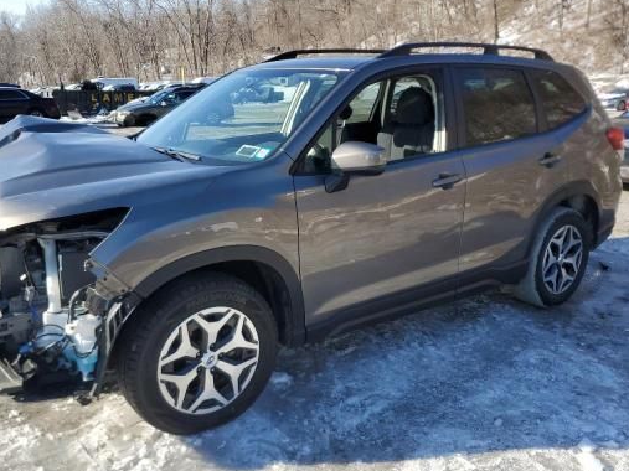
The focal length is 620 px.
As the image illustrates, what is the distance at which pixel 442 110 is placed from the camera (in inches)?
153

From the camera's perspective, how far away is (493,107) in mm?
4146

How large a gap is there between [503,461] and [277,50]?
212 feet

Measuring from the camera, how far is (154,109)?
2230 cm

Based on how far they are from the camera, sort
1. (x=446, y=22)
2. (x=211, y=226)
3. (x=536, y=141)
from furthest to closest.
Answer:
1. (x=446, y=22)
2. (x=536, y=141)
3. (x=211, y=226)

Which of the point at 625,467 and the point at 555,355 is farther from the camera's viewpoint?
the point at 555,355

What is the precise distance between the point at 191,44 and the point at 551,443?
2378 inches

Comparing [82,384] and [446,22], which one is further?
[446,22]

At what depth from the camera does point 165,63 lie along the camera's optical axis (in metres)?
67.7

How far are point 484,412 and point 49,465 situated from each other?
222 centimetres

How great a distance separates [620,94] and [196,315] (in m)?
34.7

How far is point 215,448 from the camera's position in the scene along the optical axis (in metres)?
2.99

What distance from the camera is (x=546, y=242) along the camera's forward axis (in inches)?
179

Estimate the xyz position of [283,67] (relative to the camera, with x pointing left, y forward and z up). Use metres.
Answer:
(0.20, 3.98, 1.08)

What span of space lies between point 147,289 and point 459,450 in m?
1.69

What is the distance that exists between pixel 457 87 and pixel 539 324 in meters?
1.83

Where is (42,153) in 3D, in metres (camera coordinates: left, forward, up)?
(1.46, 3.28, 0.44)

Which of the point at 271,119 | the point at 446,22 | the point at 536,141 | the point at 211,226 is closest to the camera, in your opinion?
the point at 211,226

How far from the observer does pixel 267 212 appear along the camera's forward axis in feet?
9.95

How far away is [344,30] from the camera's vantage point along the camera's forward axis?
6472cm

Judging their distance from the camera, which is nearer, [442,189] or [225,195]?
[225,195]

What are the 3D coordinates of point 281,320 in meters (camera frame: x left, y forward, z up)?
(0.18, 3.31, -0.46)

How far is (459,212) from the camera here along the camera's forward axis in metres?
3.85
